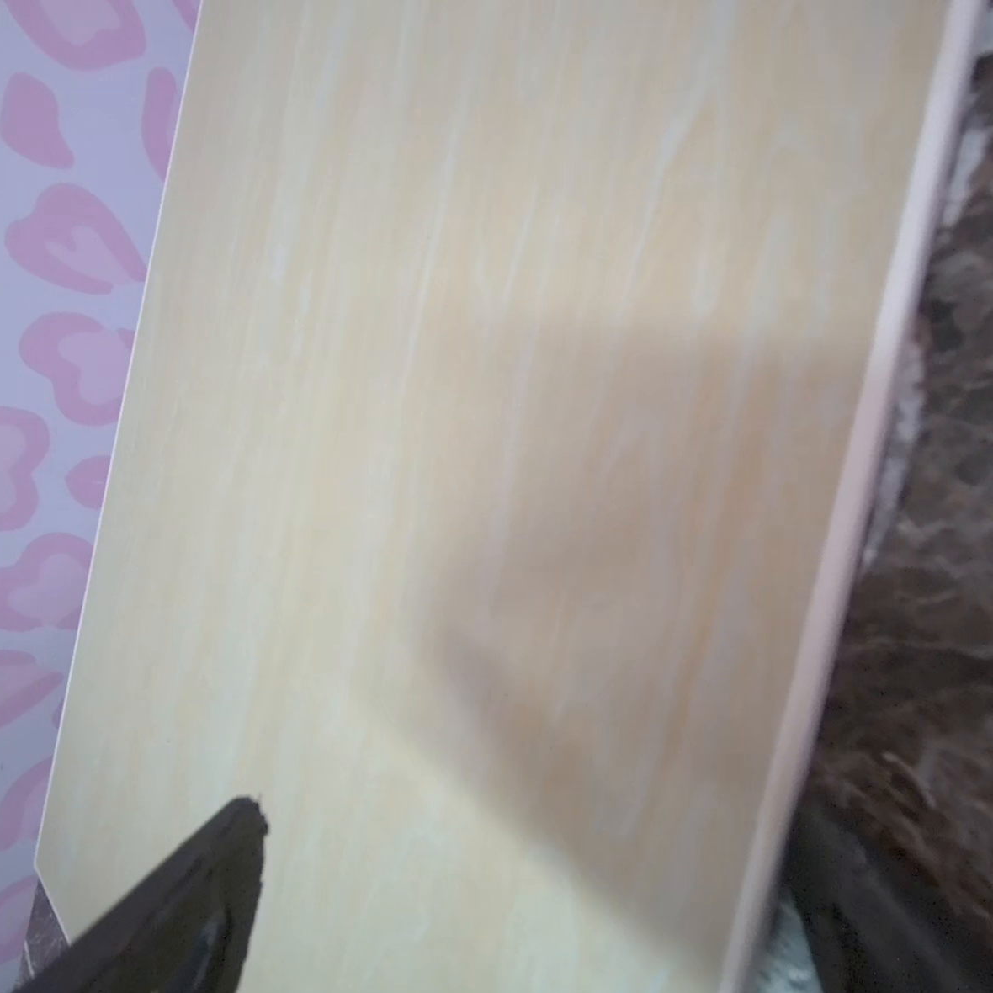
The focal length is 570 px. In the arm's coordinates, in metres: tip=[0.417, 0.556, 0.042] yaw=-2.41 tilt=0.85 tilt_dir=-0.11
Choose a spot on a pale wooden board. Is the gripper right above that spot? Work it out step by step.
Pale wooden board: at (542, 246)
Where the gripper would land: (590, 795)
Gap right in the picture ~ -0.010 m
Gap up in the picture ~ 0.110 m
Picture right, in the arm's axes = (cos(yaw), sin(yaw)) = (cos(-2.41), sin(-2.41)) = (-0.744, -0.668)
Picture up, in the arm's axes = (-sin(yaw), cos(yaw)) = (0.668, -0.744)
Move = gap right * picture right + gap up * picture up = -0.010 * (-0.744, -0.668) + 0.110 * (0.668, -0.744) = (0.081, -0.075) m
New position = tip + move = (0.417, 0.556) + (0.081, -0.075) = (0.498, 0.481) m
Distance to move = sqrt(0.081**2 + (-0.075)**2) = 0.110 m
Lined up (within 0.02 m)? 0.110 >= 0.02, so no
